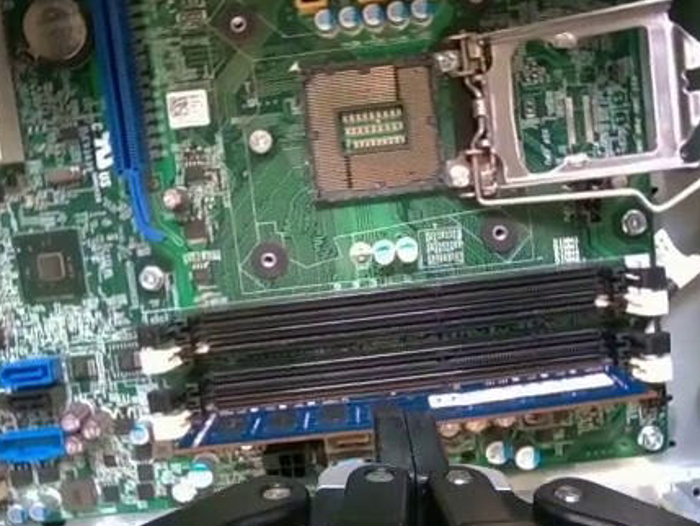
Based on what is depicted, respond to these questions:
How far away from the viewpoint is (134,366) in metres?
0.214

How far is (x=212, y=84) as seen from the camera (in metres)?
0.204

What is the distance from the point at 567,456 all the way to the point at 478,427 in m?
0.038

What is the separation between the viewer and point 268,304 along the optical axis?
0.205m

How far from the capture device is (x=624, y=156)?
0.202m

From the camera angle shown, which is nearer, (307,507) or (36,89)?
(307,507)

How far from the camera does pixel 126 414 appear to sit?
21.6 centimetres

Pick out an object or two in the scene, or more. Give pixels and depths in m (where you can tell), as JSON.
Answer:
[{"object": "ram", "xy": [403, 407]}, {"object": "green motherboard", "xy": [325, 232], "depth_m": 0.208}]

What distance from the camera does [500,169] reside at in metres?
0.201

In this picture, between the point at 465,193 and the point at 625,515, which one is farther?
the point at 465,193

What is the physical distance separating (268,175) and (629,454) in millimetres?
151

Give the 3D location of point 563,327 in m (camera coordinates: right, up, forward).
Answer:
(0.069, -0.021, 0.206)

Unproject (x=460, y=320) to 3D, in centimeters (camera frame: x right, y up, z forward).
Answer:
(3.5, -1.8, 20.4)

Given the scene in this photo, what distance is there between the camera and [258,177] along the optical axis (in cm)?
20.6

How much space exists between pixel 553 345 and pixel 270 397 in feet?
0.304

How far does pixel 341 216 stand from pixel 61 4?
0.354 feet

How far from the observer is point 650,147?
0.610ft
